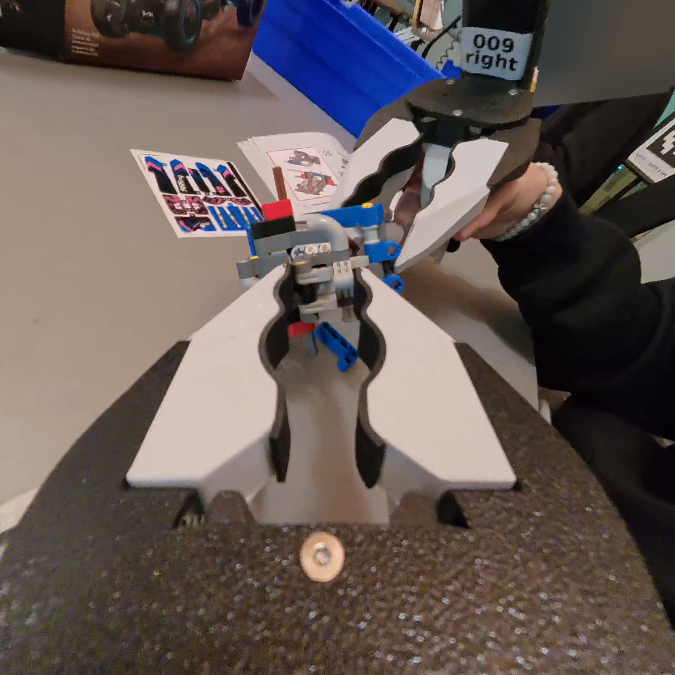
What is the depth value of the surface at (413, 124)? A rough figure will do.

Approx. 21 cm

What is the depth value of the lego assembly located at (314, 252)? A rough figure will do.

Approx. 15 cm

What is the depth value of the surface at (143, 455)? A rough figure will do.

Approx. 7 cm

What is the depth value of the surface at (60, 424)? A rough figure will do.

Approx. 13 cm

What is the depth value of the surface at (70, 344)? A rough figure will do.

Approx. 15 cm

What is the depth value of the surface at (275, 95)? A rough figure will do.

Approx. 42 cm

